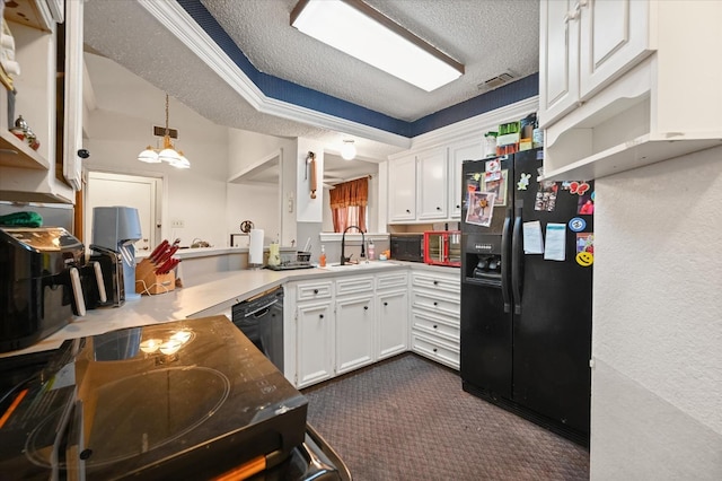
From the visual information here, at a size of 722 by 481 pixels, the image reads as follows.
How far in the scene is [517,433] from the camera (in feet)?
5.93

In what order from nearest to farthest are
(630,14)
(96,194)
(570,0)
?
(630,14) → (570,0) → (96,194)

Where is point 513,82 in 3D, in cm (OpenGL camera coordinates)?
(126, 129, -247)

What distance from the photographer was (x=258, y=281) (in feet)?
6.47

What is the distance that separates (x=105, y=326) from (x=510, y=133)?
248 centimetres

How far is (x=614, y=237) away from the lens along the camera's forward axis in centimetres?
104

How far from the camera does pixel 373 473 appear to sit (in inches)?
59.2

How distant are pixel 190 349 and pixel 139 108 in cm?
462

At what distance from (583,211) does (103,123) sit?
5.19m

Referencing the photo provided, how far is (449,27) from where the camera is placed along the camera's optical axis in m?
1.83

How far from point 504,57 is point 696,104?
176 cm

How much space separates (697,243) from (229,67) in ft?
7.43

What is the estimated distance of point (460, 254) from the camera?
2.39 meters

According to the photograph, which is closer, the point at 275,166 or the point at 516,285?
the point at 516,285

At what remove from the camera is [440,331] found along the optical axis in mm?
2635

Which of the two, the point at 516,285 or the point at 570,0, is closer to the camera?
the point at 570,0

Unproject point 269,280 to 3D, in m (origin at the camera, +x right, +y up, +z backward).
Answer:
(-0.61, -0.27, -2.00)

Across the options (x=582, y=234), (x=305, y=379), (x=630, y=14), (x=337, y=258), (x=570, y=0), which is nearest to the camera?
(x=630, y=14)

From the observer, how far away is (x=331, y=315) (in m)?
2.38

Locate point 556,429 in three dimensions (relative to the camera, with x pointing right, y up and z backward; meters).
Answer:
(1.17, -1.13, -1.81)

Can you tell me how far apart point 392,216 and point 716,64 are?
9.26 feet

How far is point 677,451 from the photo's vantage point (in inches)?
31.9

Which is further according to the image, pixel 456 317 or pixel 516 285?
pixel 456 317
